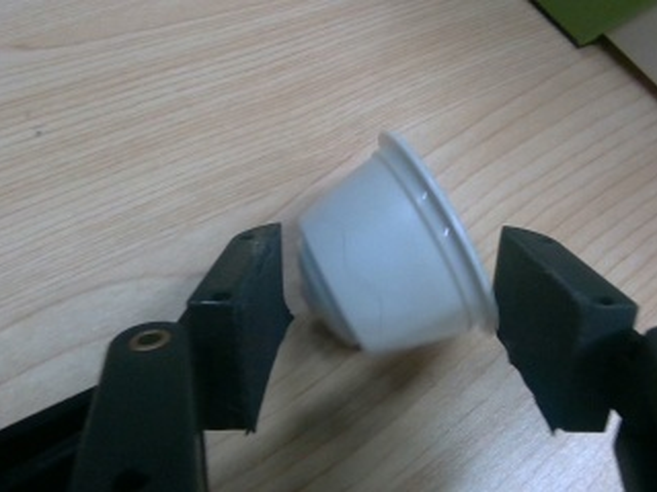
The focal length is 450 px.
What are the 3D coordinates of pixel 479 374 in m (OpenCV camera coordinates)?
(0.041, 0.035, 0.119)

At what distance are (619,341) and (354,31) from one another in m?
0.15

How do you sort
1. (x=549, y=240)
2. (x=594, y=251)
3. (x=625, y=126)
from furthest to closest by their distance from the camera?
(x=625, y=126)
(x=594, y=251)
(x=549, y=240)

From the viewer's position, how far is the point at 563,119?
0.16m

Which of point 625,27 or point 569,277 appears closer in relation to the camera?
point 569,277

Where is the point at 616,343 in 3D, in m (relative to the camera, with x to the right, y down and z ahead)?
(0.045, 0.015, 0.067)

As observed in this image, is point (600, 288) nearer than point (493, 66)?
Yes

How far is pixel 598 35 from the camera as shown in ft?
0.55

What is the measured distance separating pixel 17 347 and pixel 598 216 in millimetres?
174

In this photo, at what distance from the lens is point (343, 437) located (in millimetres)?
110

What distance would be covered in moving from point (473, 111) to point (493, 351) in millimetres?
86

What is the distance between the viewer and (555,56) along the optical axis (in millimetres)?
174

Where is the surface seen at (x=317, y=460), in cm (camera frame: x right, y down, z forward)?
(-0.3, 5.2, 10.8)

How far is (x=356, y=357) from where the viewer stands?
0.389 ft

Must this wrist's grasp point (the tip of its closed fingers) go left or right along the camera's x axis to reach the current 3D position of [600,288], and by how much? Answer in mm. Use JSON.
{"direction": "right", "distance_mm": 29}

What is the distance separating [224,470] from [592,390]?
0.08 m

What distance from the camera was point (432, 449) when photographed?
4.34 inches

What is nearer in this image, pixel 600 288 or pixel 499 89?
pixel 600 288

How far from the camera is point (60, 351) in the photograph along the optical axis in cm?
11.5

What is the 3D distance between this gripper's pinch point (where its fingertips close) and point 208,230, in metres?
0.06

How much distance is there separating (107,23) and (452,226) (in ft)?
0.50

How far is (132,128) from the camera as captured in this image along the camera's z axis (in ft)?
0.48

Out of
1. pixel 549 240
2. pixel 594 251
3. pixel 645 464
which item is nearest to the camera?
pixel 645 464

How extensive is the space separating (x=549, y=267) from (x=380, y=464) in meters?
0.07

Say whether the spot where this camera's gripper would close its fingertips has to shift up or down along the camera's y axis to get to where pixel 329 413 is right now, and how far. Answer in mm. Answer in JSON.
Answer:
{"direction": "down", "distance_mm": 36}

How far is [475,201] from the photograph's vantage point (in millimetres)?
141

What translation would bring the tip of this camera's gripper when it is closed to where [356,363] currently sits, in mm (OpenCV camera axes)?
(-8, 25, 6)
